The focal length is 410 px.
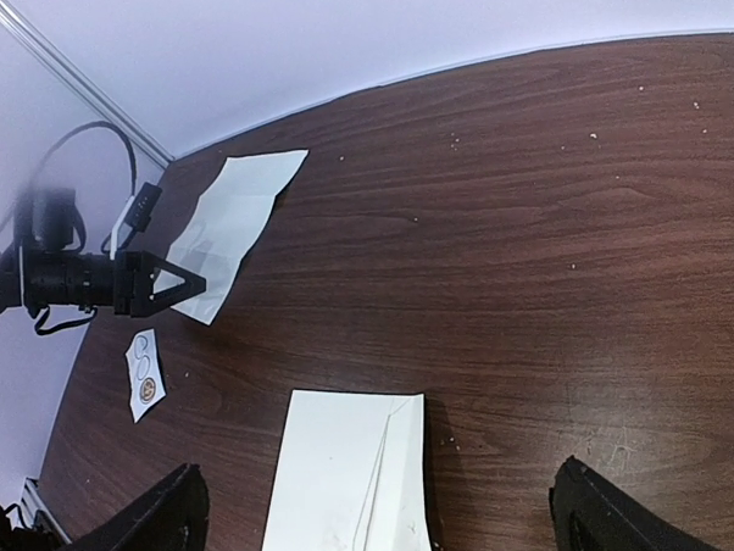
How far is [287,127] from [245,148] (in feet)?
0.274

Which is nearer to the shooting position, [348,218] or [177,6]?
[348,218]

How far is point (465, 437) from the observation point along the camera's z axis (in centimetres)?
25.5

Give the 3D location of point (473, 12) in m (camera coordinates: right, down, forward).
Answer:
(0.128, -0.317, 0.420)

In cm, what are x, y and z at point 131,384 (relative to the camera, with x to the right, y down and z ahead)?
(-30.8, 14.2, 46.8)

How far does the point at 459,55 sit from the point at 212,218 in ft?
1.317

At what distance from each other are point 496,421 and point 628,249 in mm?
155

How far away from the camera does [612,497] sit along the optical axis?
0.067m

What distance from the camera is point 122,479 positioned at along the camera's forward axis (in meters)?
0.393

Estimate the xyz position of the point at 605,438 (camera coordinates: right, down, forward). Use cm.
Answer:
(14.4, 9.9, 20.9)

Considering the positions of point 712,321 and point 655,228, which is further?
point 655,228

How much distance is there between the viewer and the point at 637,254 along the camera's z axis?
0.253 metres

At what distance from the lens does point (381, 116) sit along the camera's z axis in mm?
484

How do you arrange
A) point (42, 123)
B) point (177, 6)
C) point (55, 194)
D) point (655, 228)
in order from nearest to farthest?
point (655, 228) < point (55, 194) < point (177, 6) < point (42, 123)

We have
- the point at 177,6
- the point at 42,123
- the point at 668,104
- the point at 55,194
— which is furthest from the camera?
the point at 42,123

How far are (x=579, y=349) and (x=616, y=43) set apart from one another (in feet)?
1.192

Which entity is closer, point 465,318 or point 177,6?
point 465,318

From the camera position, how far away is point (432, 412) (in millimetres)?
275

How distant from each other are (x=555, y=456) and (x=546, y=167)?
23.5 centimetres

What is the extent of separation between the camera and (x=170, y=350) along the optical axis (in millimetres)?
459

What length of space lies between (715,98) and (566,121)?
15.9 cm

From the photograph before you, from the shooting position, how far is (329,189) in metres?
0.455

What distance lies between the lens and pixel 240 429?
1.138ft
